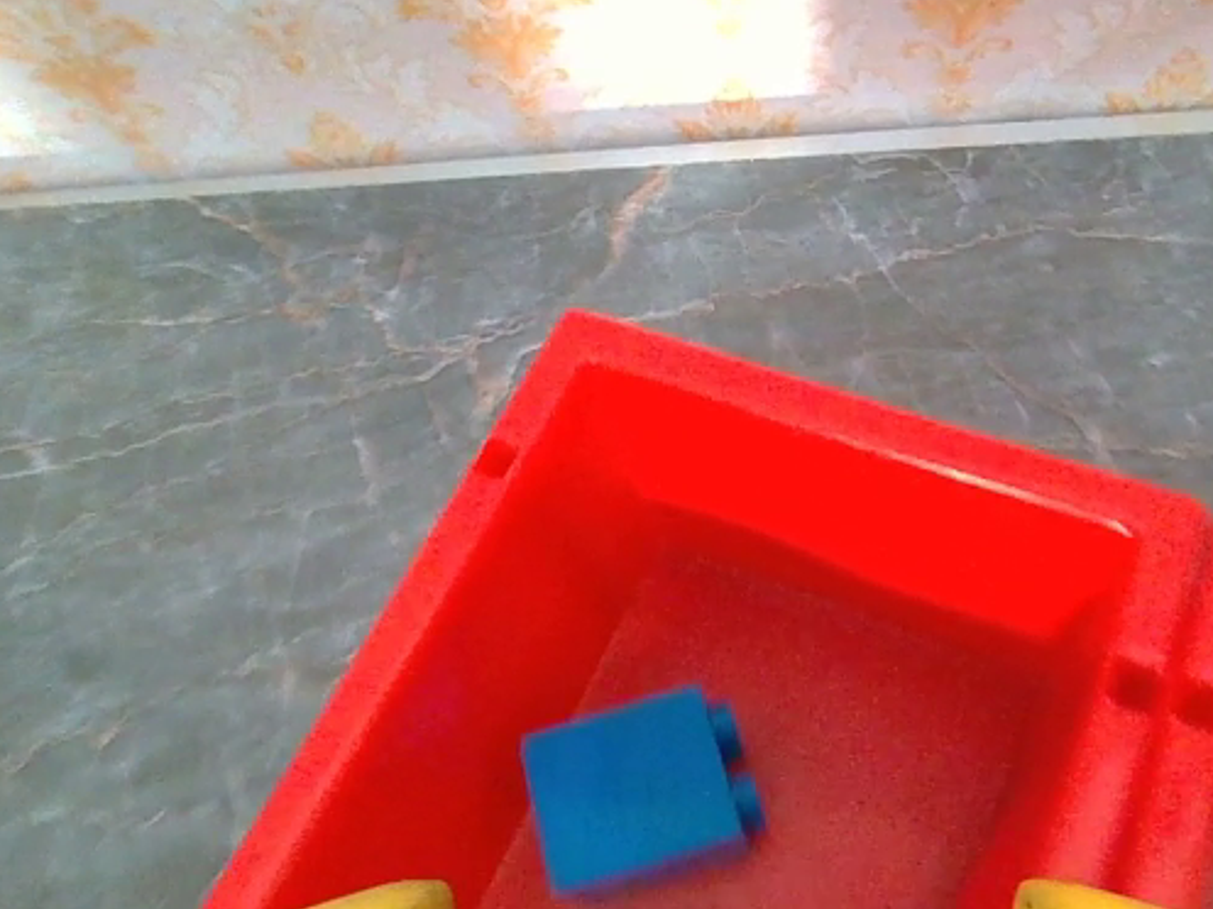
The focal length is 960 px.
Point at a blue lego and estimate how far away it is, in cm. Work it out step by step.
Pixel: (637, 797)
Endpoints: (616, 710), (663, 871)
Span in pixels = sqrt((663 - 616)**2 + (871 - 710)**2) = 168 px
True span ~ 3.3 cm
Distance = focal length * true span / span in pixels = 960 * 3.3 / 168 = 18.9 cm
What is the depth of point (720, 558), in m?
0.234
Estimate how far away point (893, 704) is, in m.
0.221
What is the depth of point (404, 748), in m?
0.163
